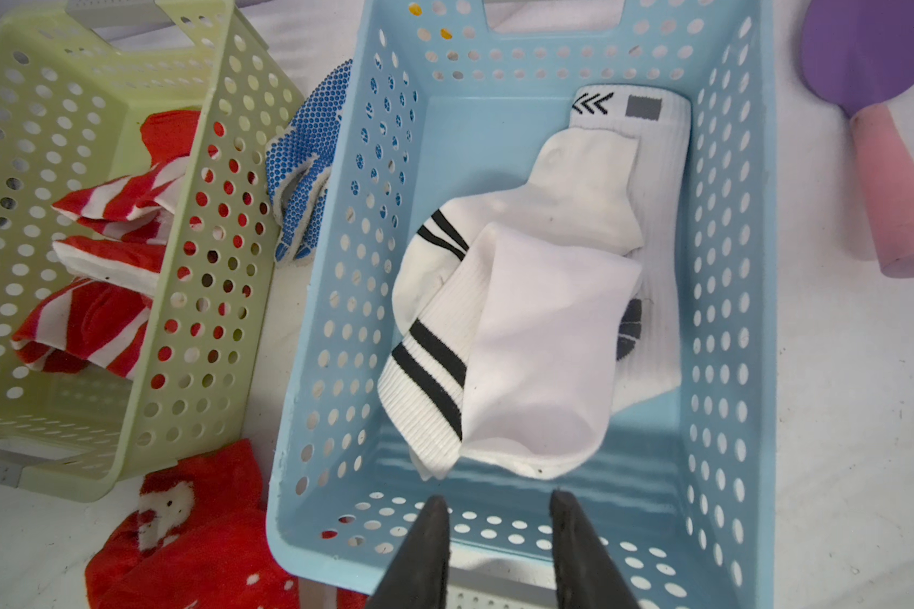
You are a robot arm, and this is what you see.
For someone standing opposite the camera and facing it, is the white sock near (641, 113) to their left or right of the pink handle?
right
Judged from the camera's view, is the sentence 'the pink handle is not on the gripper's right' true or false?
false
